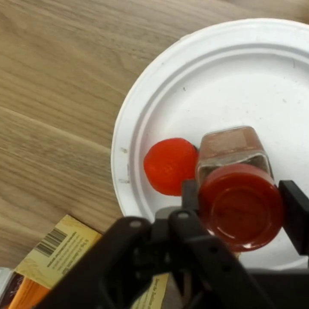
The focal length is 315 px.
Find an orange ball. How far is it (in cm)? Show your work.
Pixel: (171, 166)
Opposite edges: (152, 187), (188, 142)
Span in the image = sqrt((188 - 152)^2 + (187 - 142)^2) = 58 px
Real span ≈ 4.3 cm
Distance from the camera = focal length * real span / span in the image = 315 * 4.3 / 58 = 23.4 cm
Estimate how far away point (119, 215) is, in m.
0.286
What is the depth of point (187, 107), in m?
0.250
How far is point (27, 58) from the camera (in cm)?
25.4
